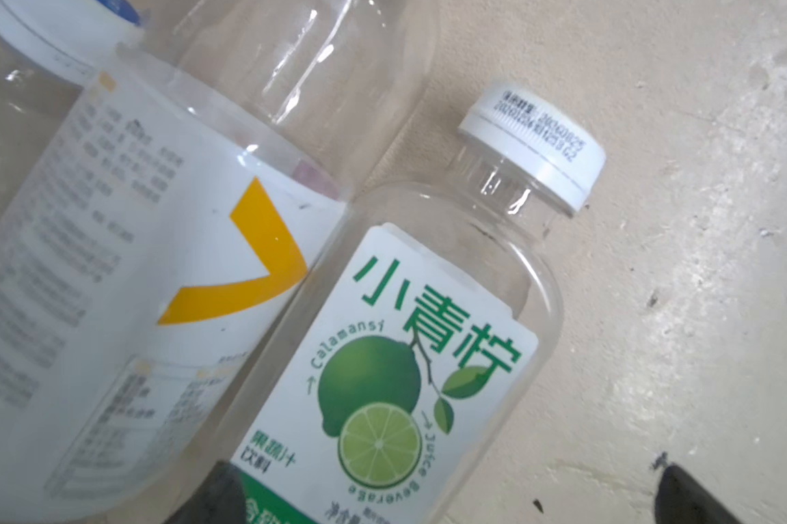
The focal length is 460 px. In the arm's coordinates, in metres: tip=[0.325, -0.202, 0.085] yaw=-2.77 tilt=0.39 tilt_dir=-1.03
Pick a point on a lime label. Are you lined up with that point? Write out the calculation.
Lime label: pixel (422, 369)
Where the gripper would land: (462, 417)
Error right in the picture: about -0.010 m
Error up in the picture: about 0.013 m
Picture right, in the arm's axes = (cos(yaw), sin(yaw)) = (cos(-2.77), sin(-2.77)) = (-0.932, -0.363)
Picture up, in the arm's axes = (-sin(yaw), cos(yaw)) = (0.363, -0.932)
Move = error right * picture right + error up * picture up = -0.010 * (-0.932, -0.363) + 0.013 * (0.363, -0.932) = (0.014, -0.008) m
Target = tip + move = (0.325, -0.202) + (0.014, -0.008) = (0.339, -0.210) m
Length of the move = sqrt(0.014^2 + (-0.008)^2) = 0.016 m
Lined up (within 0.02 m)? 0.016 < 0.02, so yes
